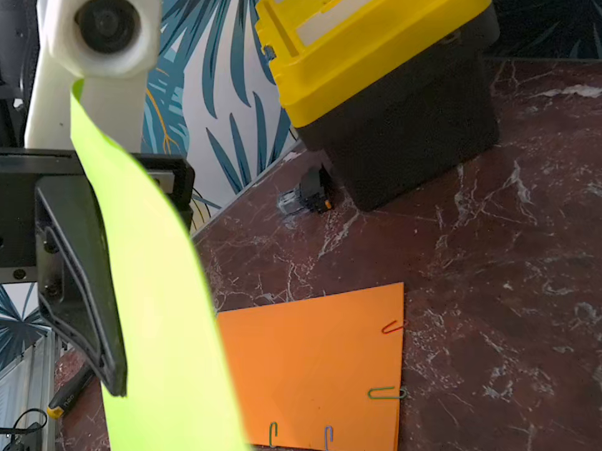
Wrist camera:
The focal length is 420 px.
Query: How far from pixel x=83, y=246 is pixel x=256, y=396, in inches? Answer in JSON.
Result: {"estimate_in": 11.9}
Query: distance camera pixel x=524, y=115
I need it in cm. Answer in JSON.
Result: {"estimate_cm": 51.1}
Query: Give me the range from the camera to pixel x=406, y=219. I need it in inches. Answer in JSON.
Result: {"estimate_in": 18.9}
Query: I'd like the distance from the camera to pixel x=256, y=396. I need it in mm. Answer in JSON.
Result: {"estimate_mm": 394}
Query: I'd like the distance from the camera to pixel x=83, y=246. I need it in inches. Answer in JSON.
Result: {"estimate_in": 5.2}
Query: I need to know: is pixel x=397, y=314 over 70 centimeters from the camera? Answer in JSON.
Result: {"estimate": false}
